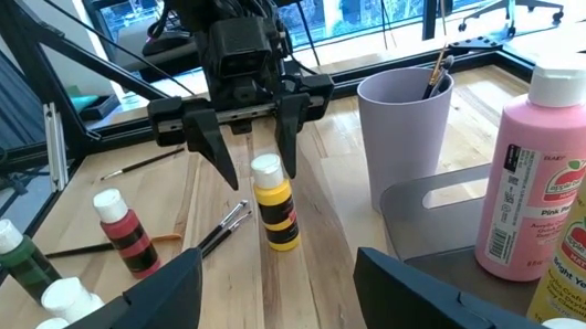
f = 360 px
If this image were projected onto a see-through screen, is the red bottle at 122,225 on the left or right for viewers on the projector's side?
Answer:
left
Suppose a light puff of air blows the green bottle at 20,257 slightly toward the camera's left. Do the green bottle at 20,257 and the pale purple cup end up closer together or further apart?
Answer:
further apart
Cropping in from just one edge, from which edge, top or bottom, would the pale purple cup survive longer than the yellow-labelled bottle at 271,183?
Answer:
bottom
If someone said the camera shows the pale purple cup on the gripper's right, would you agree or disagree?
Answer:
agree
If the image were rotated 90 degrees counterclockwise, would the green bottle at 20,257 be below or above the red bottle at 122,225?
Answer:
below
